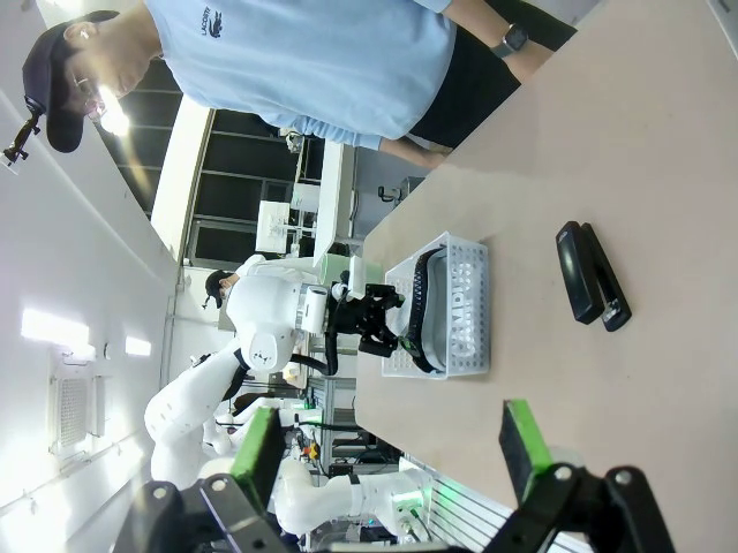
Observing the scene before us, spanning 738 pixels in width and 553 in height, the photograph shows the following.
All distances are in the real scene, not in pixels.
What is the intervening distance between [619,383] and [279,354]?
53.5 cm

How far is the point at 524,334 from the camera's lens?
50.9cm

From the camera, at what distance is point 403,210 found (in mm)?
1024

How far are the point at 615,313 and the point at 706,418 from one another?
13.8 cm

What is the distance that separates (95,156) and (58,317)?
1.180 m

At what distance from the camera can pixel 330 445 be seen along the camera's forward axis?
2.214 m

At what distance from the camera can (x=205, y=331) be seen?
190.54 inches

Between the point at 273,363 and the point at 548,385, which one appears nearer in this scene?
the point at 548,385

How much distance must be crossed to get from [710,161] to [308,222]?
4.339 m

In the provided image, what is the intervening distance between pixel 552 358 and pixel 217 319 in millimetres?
4924

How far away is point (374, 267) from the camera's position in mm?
1152

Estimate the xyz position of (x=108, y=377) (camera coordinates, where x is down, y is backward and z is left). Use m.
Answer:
(0.759, -2.873, 2.116)

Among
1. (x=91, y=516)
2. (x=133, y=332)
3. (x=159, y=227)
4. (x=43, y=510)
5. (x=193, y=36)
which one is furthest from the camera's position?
(x=159, y=227)

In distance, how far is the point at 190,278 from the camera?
4954 mm

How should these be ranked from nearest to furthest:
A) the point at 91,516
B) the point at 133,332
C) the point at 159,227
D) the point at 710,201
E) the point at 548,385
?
the point at 710,201
the point at 548,385
the point at 91,516
the point at 133,332
the point at 159,227

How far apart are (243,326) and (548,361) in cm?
50.3

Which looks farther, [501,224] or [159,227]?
[159,227]

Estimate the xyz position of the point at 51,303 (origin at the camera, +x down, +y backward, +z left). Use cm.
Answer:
(11.9, -202.5, 194.6)

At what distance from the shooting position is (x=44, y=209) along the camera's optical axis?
1888 millimetres

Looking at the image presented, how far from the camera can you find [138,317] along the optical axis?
364.1cm

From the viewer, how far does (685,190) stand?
28.4cm

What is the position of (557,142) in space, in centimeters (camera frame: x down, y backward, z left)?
(-18.0, -46.9, -23.9)

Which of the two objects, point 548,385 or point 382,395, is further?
point 382,395
